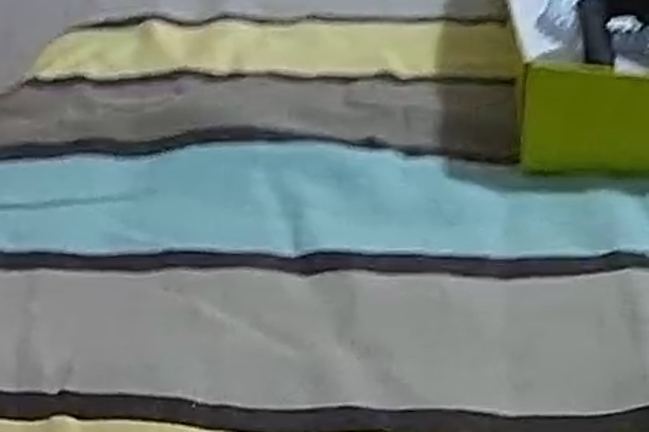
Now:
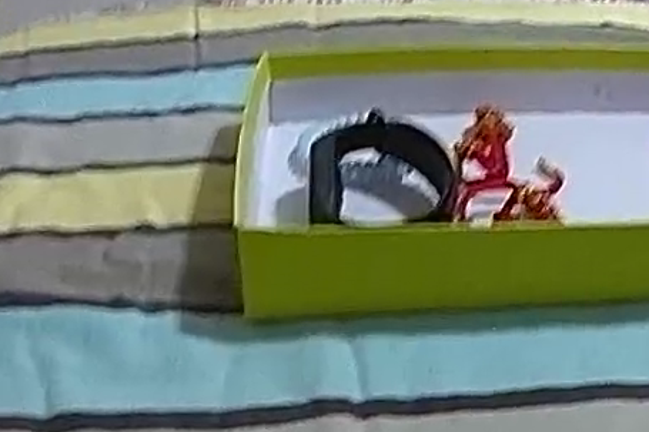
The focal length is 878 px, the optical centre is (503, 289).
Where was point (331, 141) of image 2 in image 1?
[597, 1]
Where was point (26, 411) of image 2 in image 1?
[270, 248]
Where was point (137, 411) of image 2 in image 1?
[407, 254]
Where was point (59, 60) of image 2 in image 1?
out of view
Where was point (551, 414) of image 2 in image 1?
out of view
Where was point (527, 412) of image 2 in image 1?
out of view
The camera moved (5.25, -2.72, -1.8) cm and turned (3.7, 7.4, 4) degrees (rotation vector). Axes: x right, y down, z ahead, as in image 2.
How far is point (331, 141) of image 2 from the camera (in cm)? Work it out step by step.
In image 1: (597, 1)
Lens distortion: too large to triangulate
Depth by eye ≈ 32.1 cm
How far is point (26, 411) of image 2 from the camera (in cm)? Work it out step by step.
In image 1: (270, 248)
Lens distortion: too large to triangulate
Depth by eye ≈ 23.0 cm
